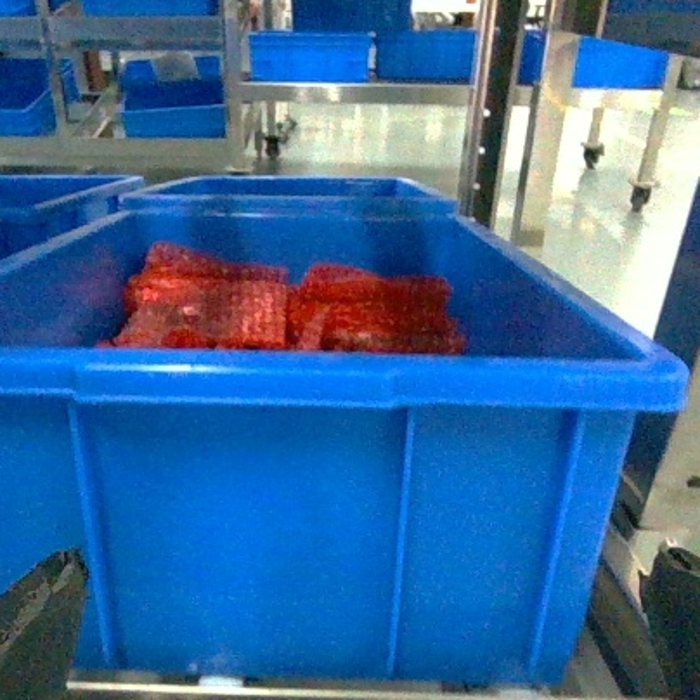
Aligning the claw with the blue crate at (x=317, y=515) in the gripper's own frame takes 0.3 cm to the left and 11.3 cm down.
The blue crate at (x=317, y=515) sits 19.0 cm from the gripper's fingertips.
